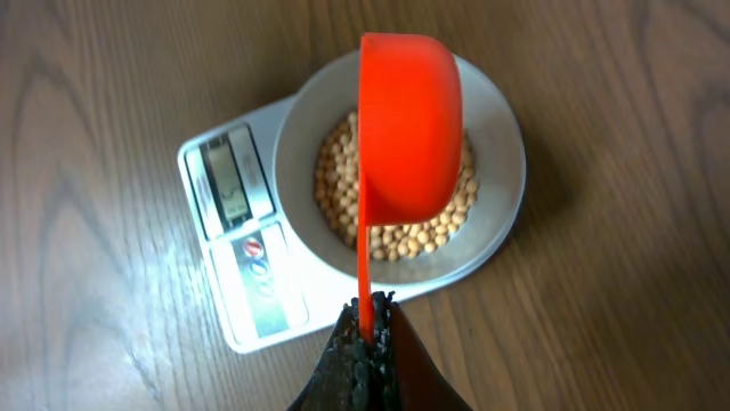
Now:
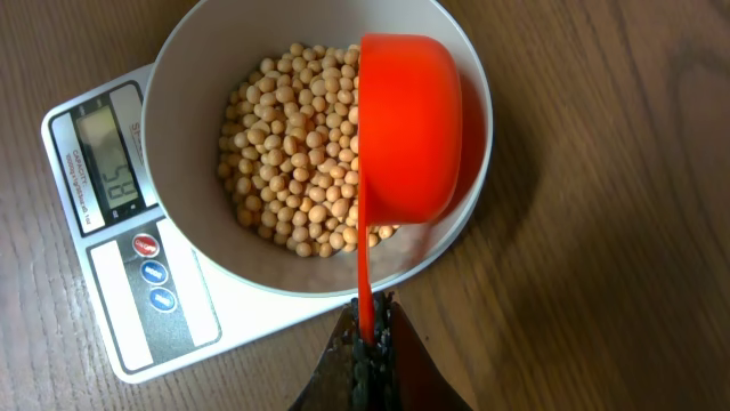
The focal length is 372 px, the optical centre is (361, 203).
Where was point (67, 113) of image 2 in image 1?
[197, 147]
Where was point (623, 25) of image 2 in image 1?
[649, 70]
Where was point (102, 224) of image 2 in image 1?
[221, 231]
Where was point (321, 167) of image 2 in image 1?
hidden
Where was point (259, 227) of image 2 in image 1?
[345, 236]
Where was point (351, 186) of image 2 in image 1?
hidden
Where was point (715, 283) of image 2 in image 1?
out of view
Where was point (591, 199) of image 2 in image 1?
[617, 220]
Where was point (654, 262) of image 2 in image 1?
[675, 277]
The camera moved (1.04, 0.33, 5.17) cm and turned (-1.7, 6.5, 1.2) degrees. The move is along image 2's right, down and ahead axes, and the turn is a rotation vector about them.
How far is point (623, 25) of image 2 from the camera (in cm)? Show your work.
In image 1: (649, 70)
Lens distortion: small
Without the rotation = (649, 70) rotated by (1.7, -6.5, -1.2) degrees = (587, 63)
Disparity in y = 63 - 25 = 38 px
Pixels from centre = 63 - 203 = -140 px
Depth = (focal length * move down - pixels from centre * move ahead) / disparity = (372 * 0.33 - (-140) * 5.17) / 38 = (122.76 - (-723.8)) / 38 = 846.56 / 38 = 22.3 cm
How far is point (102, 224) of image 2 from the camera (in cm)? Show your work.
In image 1: (221, 231)
Lens distortion: small
Without the rotation = (221, 231) rotated by (1.7, -6.5, -1.2) degrees = (171, 225)
Disparity in x = 171 - 102 = 69 px
Pixels from centre = 171 - 361 = -190 px
Depth = (focal length * move right - pixels from centre * move ahead) / disparity = (372 * 1.04 - (-190) * 5.17) / 69 = (386.88 - (-982.3)) / 69 = 1369.18 / 69 = 19.8 cm
